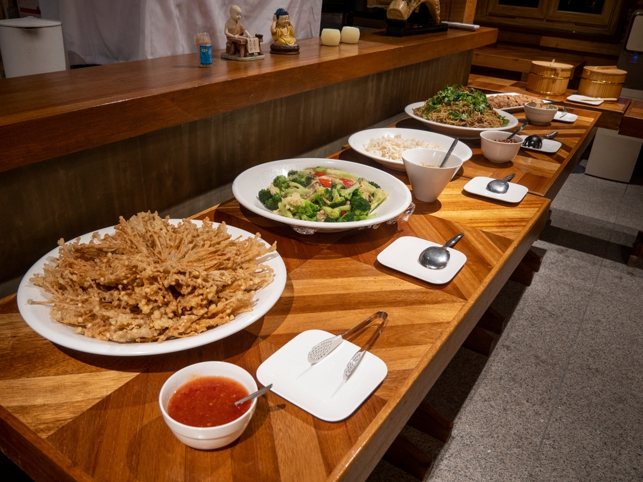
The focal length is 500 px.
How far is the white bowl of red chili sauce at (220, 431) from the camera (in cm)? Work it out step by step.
Edge pixels: (158, 401), (256, 401)
Real span across the line of sight ≈ 15.9 cm
Span in pixels = 256 - 158 = 98 px
Distance = focal length * real span / span in pixels = 500 * 15.9 / 98 = 81.1 cm
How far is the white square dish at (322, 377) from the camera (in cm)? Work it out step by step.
Edge pixels: (278, 349), (366, 399)
Real span across the line of sight ≈ 19.1 cm
Span in pixels = sqrt((366 - 278)^2 + (399 - 349)^2) = 101 px
Distance = focal length * real span / span in pixels = 500 * 19.1 / 101 = 94.6 cm
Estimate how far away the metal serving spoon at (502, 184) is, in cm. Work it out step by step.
Edge pixels: (486, 185), (514, 175)
Real span across the line of sight ≈ 11.1 cm
Span in pixels = sqrt((514 - 486)^2 + (185 - 175)^2) = 30 px
Distance = focal length * real span / span in pixels = 500 * 11.1 / 30 = 185.0 cm
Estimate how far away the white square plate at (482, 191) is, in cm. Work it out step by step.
Edge pixels: (467, 182), (525, 196)
Real span across the line of sight ≈ 22.2 cm
Span in pixels = sqrt((525 - 467)^2 + (196 - 182)^2) = 60 px
Distance = focal length * real span / span in pixels = 500 * 22.2 / 60 = 185.0 cm
